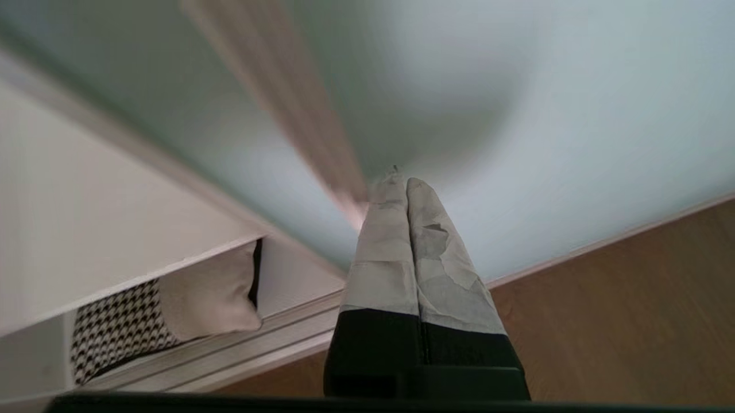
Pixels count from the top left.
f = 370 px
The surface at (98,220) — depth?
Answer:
About 41.4 centimeters
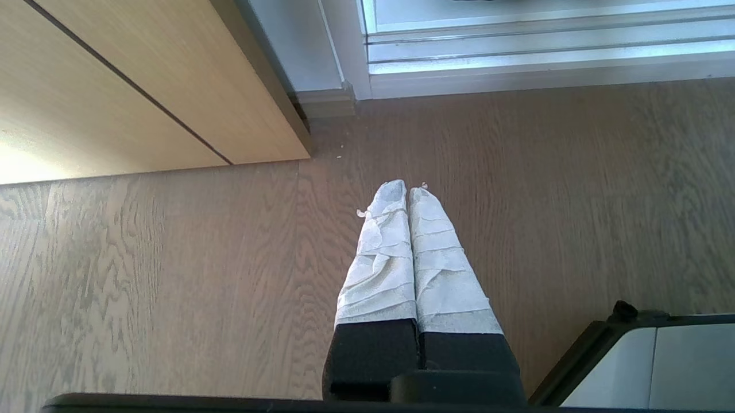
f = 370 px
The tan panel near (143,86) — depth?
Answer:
About 47.6 centimeters
